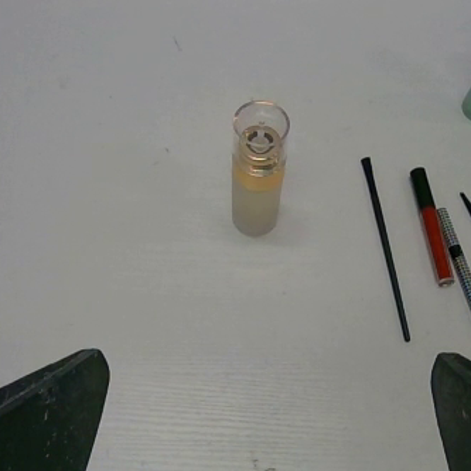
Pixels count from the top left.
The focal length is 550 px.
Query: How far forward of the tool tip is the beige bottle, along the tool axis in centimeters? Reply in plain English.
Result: For the fingertips to be even with the beige bottle, the arm must advance 20.5 cm.
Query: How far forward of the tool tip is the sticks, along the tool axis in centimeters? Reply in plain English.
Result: For the fingertips to be even with the sticks, the arm must advance 20.2 cm.
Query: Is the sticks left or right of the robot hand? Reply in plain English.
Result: The sticks lies to the gripper's right.
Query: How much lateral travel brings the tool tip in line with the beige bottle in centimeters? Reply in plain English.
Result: Relative to the jaws, the side-to-side position of the beige bottle is 1.6 cm to the left.
